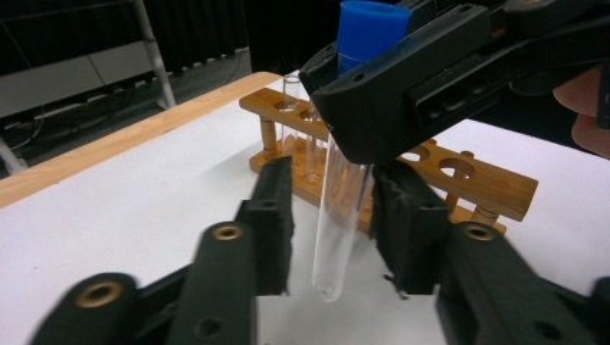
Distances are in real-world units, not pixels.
Could you work out the distance between pixel [369, 58] and pixel [479, 128]? 38.7 cm.
Point to the wooden tube rack. (Use "NOT_FOUND" if it's out of view.) [462, 168]
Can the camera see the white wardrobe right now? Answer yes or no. No.
